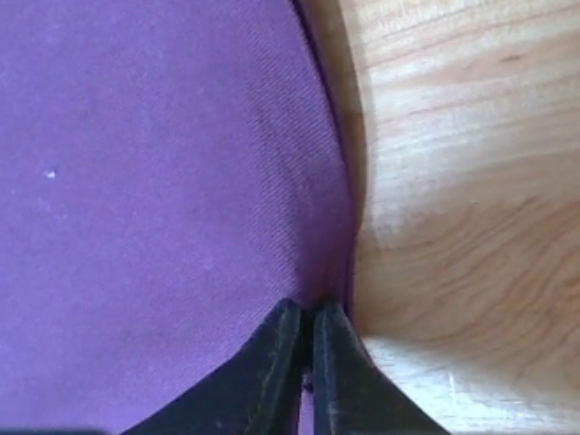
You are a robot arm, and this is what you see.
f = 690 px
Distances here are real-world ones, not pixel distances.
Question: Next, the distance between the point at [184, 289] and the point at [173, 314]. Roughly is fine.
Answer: ~0.01 metres

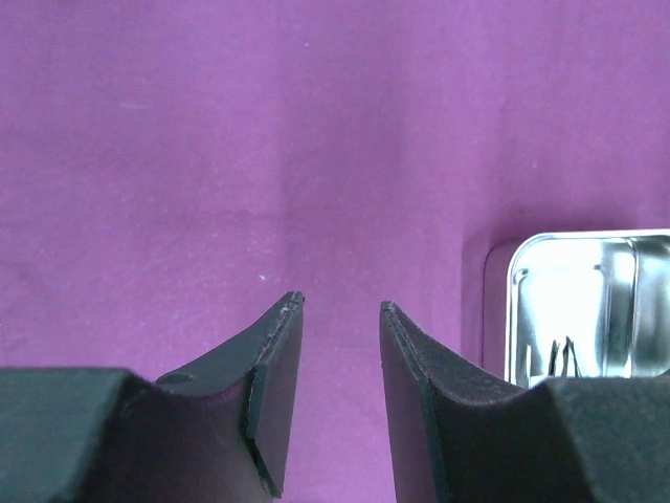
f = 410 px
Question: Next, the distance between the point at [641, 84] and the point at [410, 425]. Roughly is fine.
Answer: ~0.38 metres

